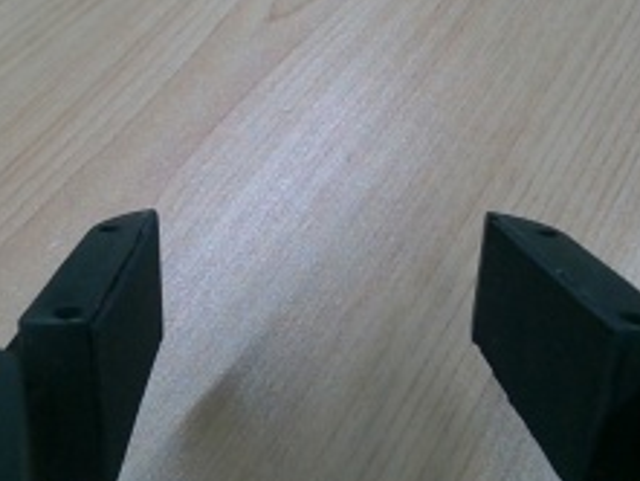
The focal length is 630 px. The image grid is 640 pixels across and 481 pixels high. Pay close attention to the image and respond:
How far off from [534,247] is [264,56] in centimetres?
9.7

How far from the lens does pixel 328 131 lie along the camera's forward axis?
147 mm

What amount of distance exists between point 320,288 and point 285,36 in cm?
7.4

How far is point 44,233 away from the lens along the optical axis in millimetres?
133

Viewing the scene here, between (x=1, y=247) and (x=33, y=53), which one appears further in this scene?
(x=33, y=53)

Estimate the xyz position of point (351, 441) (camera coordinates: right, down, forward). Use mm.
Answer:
(5, 35, 112)

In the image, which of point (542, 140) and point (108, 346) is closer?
point (108, 346)

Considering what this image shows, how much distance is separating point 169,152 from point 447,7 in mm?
84

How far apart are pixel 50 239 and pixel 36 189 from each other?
0.048 feet

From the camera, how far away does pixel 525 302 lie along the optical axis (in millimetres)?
86

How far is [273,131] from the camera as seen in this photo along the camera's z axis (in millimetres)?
147

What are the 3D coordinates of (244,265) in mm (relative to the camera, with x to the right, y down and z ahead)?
(-16, 5, 129)

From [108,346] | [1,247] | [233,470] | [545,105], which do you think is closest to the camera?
[108,346]

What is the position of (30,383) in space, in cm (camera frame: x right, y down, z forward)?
(-3.2, 1.6, 6.7)

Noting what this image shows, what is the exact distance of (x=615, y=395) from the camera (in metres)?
0.07

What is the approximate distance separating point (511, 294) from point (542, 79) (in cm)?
8.5

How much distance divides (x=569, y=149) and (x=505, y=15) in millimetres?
45

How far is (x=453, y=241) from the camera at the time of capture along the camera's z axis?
0.13m

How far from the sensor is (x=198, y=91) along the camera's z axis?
154mm

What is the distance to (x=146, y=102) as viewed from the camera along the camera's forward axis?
5.99 inches

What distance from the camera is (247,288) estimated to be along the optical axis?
0.13 m

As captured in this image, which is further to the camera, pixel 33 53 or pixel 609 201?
pixel 33 53

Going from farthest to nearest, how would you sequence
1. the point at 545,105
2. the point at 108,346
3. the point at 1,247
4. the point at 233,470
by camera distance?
the point at 545,105 > the point at 1,247 > the point at 233,470 > the point at 108,346
